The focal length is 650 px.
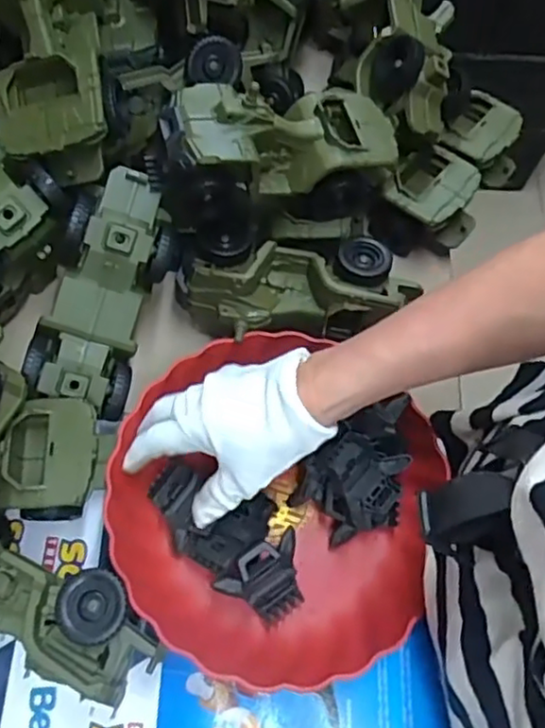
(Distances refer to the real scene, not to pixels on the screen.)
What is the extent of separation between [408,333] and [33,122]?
0.941ft

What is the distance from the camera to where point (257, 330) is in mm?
518

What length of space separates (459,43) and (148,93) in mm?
817

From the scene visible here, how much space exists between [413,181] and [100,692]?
0.47 m

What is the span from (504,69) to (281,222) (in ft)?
2.78

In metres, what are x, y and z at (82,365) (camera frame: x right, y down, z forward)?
(-0.143, 0.001, 0.486)

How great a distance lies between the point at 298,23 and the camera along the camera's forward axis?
56.1 cm

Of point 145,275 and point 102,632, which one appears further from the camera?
point 145,275

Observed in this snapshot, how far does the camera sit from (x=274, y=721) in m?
0.46

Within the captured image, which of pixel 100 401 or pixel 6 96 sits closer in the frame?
pixel 6 96

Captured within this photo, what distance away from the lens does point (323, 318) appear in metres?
0.52

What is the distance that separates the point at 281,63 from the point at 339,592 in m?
0.45

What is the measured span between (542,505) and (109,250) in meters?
0.33

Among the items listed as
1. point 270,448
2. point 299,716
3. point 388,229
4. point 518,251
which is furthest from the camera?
point 388,229

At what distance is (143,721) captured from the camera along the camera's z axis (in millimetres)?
457

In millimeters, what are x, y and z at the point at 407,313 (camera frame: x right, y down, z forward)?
(83, -32, 411)

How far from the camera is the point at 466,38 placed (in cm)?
112.6

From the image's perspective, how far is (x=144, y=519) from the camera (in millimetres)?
483

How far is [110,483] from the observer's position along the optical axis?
473 millimetres

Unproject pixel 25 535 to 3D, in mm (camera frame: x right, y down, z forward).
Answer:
(-189, 130, 494)

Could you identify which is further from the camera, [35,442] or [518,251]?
[35,442]

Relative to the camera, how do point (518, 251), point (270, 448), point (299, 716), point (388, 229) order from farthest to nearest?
point (388, 229) → point (299, 716) → point (270, 448) → point (518, 251)

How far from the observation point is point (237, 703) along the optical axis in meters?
0.46
